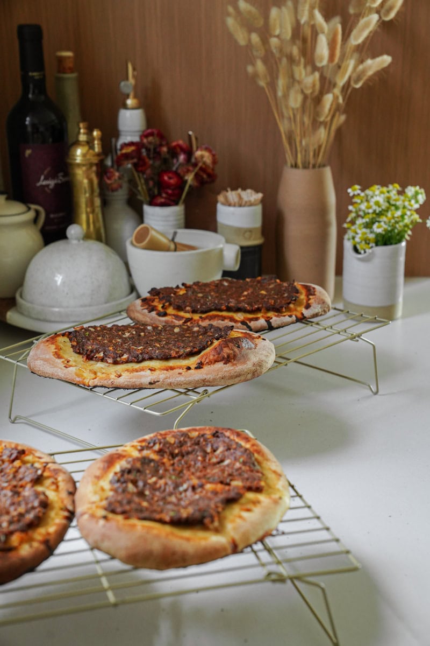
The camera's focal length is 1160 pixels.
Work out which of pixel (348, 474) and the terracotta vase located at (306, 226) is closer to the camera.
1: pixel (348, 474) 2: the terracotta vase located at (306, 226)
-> 1
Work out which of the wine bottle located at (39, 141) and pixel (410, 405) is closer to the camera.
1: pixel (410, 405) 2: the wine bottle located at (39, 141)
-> 1
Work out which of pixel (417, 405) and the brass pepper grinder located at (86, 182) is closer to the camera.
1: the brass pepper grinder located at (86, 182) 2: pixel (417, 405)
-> 2
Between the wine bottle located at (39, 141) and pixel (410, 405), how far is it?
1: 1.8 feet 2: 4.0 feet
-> 1
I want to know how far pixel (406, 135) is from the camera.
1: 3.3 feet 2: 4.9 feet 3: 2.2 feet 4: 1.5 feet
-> 2
